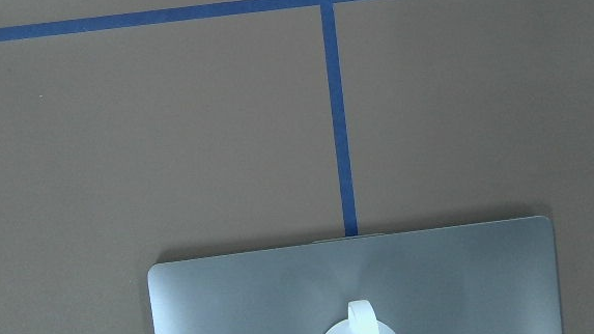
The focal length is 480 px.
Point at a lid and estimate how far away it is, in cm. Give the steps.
Pixel: (243, 304)
Opposite edges: (153, 324), (558, 287)
Size in pixels = √((558 - 153)² + (324 - 287)²) = 407 px
True size ≈ 30.6 cm
Depth = focal length × true size / size in pixels = 480 × 30.6 / 407 = 36.1 cm
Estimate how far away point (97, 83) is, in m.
0.366
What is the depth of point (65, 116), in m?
0.367
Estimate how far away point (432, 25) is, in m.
0.365
